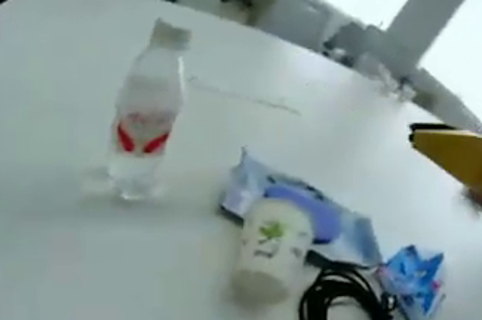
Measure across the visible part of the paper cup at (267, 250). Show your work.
True span: about 5.4 cm
Opposite edges: (242, 245), (303, 259)
Span in the image = sqrt((303 - 242)^2 + (259 - 245)^2) = 63 px
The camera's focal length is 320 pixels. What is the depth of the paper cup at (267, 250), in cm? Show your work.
Distance from the camera = focal length * true span / span in the image = 320 * 5.4 / 63 = 27.4 cm
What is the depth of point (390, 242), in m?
0.470
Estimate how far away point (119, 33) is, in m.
0.535
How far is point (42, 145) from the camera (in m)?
0.274
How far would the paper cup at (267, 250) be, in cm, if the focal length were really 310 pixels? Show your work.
Distance from the camera = focal length * true span / span in the image = 310 * 5.4 / 63 = 26.6 cm
